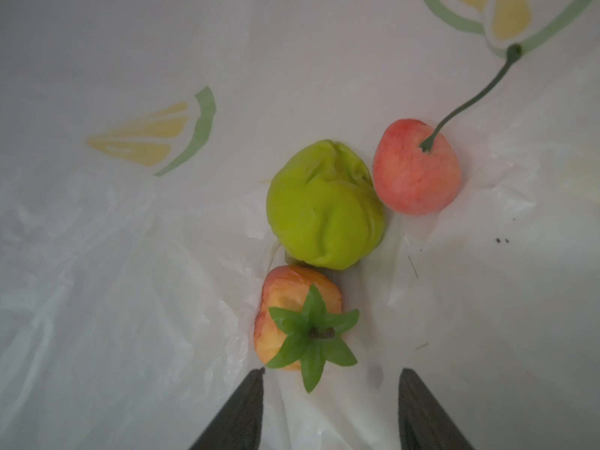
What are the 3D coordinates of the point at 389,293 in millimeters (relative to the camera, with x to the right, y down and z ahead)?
(51, 36, 141)

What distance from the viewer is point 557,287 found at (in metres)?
0.105

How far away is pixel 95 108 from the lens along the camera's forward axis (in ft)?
0.905

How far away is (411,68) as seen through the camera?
0.536 feet

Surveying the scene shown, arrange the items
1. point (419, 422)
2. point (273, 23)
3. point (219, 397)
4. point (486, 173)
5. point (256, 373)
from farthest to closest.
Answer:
1. point (273, 23)
2. point (219, 397)
3. point (486, 173)
4. point (256, 373)
5. point (419, 422)

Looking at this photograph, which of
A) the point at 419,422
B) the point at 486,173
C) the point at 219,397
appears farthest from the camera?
the point at 219,397

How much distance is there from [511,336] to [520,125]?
0.095m

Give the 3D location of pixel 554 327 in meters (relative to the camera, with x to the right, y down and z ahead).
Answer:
(0.109, 0.041, 0.103)

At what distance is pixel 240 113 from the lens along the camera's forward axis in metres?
0.216

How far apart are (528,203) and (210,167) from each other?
0.691 ft

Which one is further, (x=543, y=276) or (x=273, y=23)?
(x=273, y=23)

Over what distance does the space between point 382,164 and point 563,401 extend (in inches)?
4.56

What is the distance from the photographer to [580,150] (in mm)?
104

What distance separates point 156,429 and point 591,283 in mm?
272

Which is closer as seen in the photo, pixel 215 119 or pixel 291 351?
pixel 291 351

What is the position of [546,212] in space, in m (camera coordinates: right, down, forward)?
(0.114, -0.005, 0.112)

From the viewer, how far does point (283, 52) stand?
0.210m

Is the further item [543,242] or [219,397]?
[219,397]

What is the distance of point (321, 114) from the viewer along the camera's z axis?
18.9 centimetres

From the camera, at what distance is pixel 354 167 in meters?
0.135

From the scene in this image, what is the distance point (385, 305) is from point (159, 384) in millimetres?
180

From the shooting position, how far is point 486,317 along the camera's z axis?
0.117 m

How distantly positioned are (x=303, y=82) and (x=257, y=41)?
0.065 m
